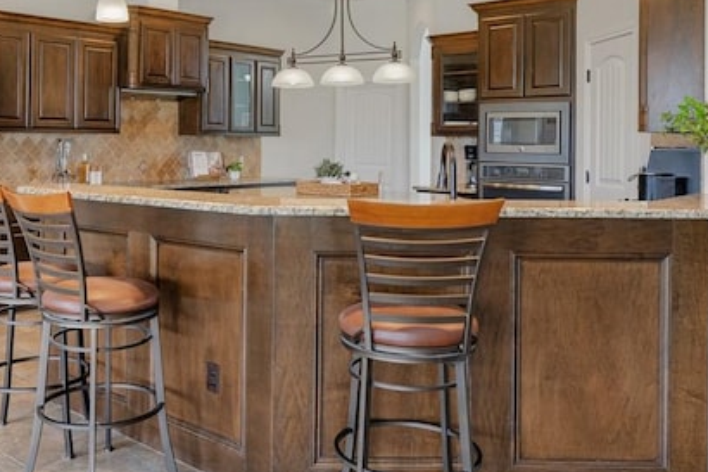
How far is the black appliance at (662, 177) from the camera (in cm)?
377.7
